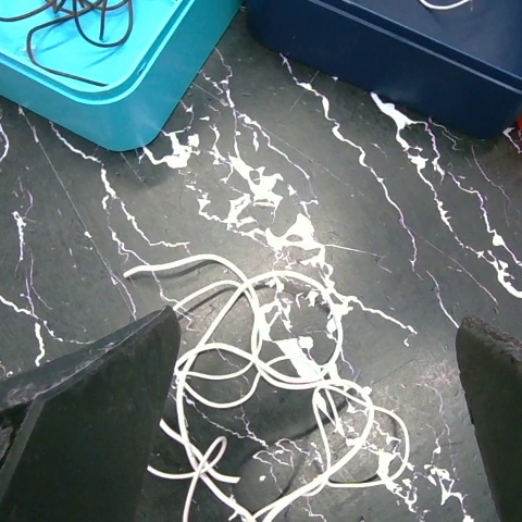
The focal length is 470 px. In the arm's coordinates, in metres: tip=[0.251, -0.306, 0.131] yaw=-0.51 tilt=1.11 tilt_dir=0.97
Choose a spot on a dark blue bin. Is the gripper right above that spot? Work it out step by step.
Dark blue bin: pixel (465, 62)
Going straight down, the gripper lands at: (281, 343)
Offset right in the picture ≈ 0.090 m
Offset up in the picture ≈ 0.144 m
Picture right, in the arm's axes = (cos(yaw), sin(yaw)) = (cos(-0.51), sin(-0.51)) = (0.873, -0.488)
Picture up, in the arm's axes = (-sin(yaw), cos(yaw)) = (0.488, 0.873)
Move = offset right × picture right + offset up × picture up = 0.090 × (0.873, -0.488) + 0.144 × (0.488, 0.873) = (0.149, 0.082) m
New position = tip + move = (0.251, -0.306) + (0.149, 0.082) = (0.400, -0.224) m
Distance to move = √(0.149² + 0.082²) = 0.170 m
Lined up (within 0.02 m)? 0.170 ≥ 0.02, so no
